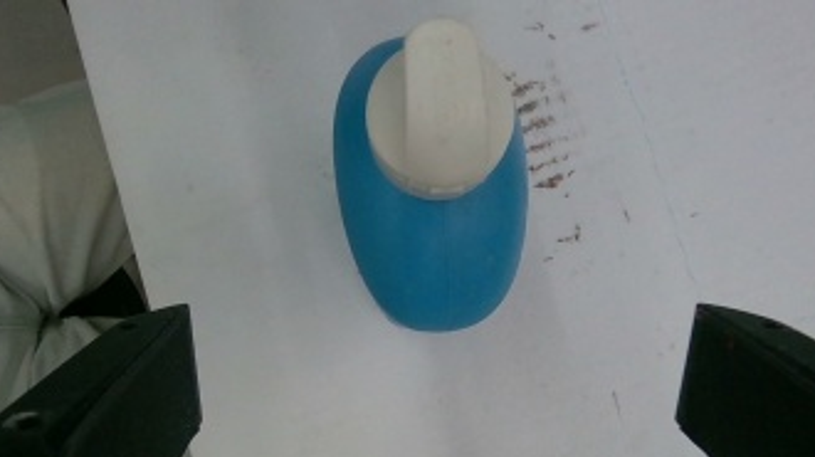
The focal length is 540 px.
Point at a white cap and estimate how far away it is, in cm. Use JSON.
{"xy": [440, 107], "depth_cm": 10.9}
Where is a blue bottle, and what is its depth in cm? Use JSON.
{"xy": [428, 151], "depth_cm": 11.3}
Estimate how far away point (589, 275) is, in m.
0.305
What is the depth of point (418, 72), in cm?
10.8
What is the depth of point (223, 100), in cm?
30.8
